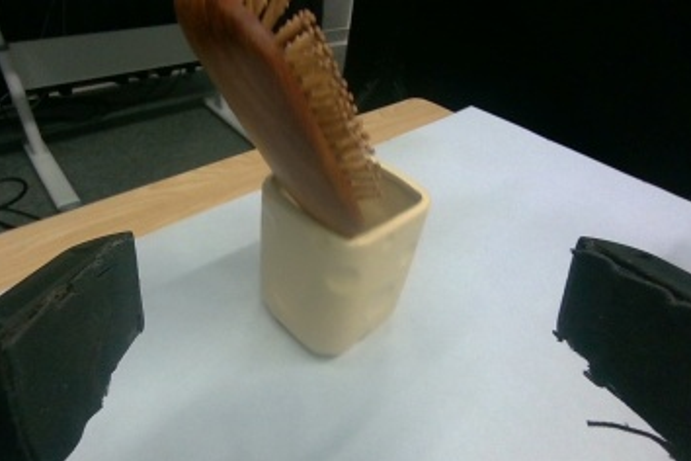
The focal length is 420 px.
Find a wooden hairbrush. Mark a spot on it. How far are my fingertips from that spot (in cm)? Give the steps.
Where the fingertips would meet: at (348, 259), depth ≈ 11.2 cm
Wooden hairbrush: at (272, 69), depth ≈ 14.8 cm
Forward = object depth − fingertip depth = 14.8 − 11.2 = 3.6 cm
Right of the fingertips ≈ -2.3 cm
Down from the fingertips ≈ -6.5 cm
Total distance = √(forward² + right² + down²) = √(3.6² + (-2.3)² + (-6.5)²) = 7.8 cm
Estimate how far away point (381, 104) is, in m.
1.595
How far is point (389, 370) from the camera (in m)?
0.289
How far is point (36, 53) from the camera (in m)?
1.335
